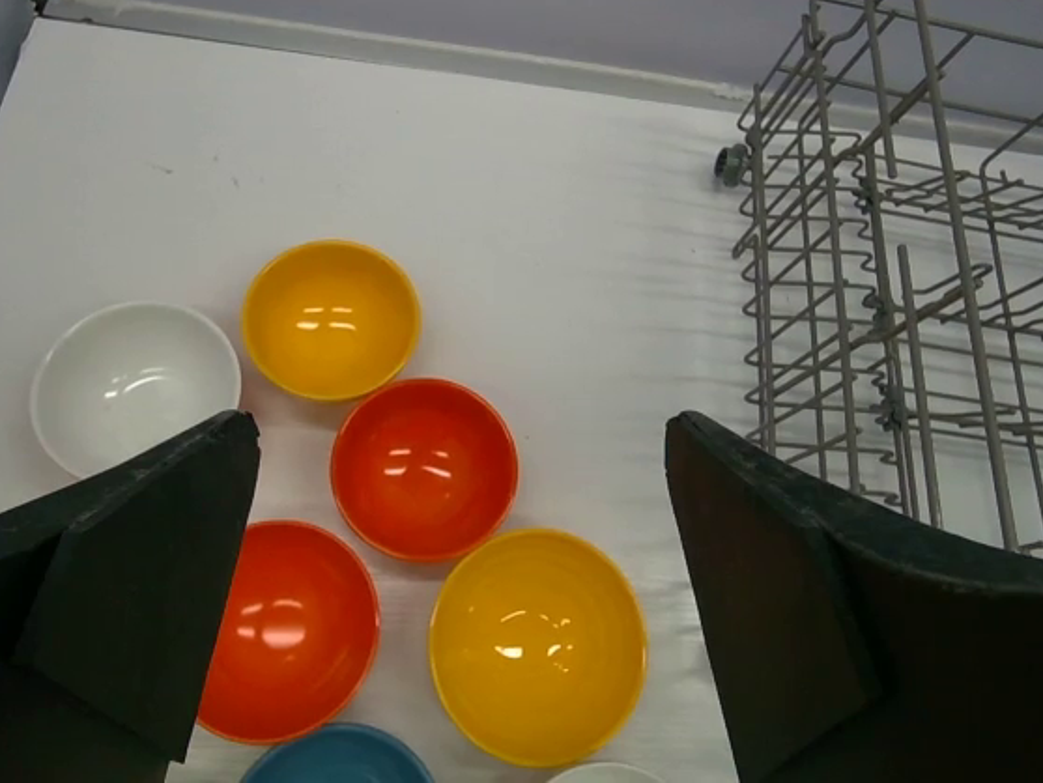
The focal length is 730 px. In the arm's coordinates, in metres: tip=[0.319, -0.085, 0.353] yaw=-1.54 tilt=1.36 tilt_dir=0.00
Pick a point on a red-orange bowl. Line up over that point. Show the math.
Red-orange bowl: at (421, 466)
Spot straight below the gripper: (395, 614)
Gap right in the image: about 0.011 m
Gap up in the image: about 0.085 m
Image right, in the arm's axes = (cos(yaw), sin(yaw)) = (cos(-1.54), sin(-1.54)) = (0.031, -1.000)
Image up, in the arm's axes = (-sin(yaw), cos(yaw)) = (1.000, 0.031)
Move = gap right * image right + gap up * image up = 0.011 * (0.031, -1.000) + 0.085 * (1.000, 0.031) = (0.085, -0.008) m
Goal = tip + move = (0.319, -0.085) + (0.085, -0.008) = (0.404, -0.093) m
Length of the move = sqrt(0.085^2 + (-0.008)^2) = 0.085 m
Already lined up (within 0.02 m)? 0.085 >= 0.02, so no
